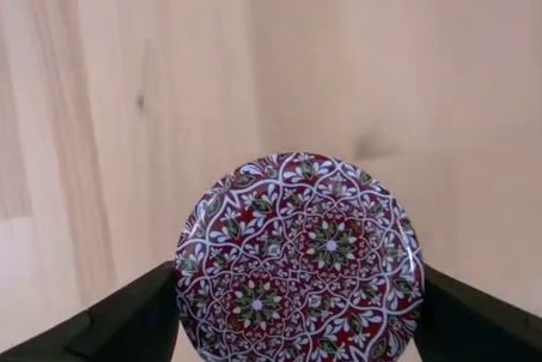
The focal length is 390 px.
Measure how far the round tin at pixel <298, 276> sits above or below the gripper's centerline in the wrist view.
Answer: 10 millimetres up
